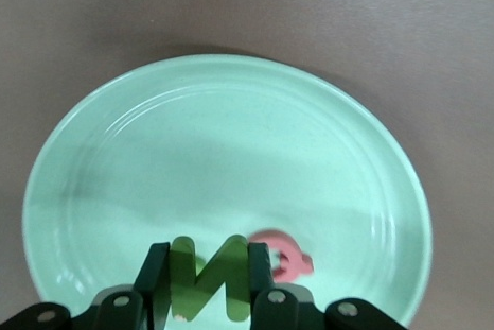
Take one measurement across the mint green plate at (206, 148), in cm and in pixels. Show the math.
Actual size: about 18.1 cm
Edges: (29, 180), (422, 193)
Apparent size = sqrt((422 - 29)^2 + (193 - 180)^2) = 393 px
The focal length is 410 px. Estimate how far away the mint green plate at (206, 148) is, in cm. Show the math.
Distance = focal length * actual size / apparent size = 410 * 18.1 / 393 = 18.9 cm
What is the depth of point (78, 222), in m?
0.220
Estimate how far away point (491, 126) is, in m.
0.197
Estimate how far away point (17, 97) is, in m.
0.212
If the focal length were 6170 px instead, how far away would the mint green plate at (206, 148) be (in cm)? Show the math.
Distance = focal length * actual size / apparent size = 6170 * 18.1 / 393 = 284.2 cm
